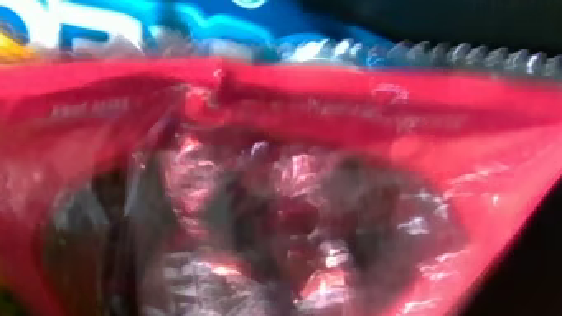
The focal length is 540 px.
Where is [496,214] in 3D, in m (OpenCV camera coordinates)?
(0.031, 0.008, 0.082)

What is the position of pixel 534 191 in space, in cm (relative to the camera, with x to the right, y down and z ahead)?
(3.7, 0.5, 8.4)

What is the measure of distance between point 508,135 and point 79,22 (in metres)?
0.071

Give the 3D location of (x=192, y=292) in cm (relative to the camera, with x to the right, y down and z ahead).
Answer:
(-1.3, 1.9, 7.4)

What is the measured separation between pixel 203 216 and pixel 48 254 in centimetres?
2.6

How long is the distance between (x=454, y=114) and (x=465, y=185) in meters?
0.011

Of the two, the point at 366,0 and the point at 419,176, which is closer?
the point at 419,176

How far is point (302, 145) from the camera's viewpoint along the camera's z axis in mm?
82

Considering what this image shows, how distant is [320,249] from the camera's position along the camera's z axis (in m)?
0.078

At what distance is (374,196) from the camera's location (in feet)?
0.265

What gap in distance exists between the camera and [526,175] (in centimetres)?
8.4

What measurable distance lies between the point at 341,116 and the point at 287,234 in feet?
0.064

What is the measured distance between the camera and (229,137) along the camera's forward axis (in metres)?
0.081

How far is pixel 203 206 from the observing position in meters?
0.077

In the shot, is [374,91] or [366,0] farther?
[366,0]

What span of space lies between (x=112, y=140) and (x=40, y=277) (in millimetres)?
24

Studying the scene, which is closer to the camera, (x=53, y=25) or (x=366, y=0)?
(x=53, y=25)

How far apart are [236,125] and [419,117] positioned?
0.090 ft

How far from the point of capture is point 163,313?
0.241 ft

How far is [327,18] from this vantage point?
0.382 feet

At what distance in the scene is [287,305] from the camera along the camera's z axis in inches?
2.96
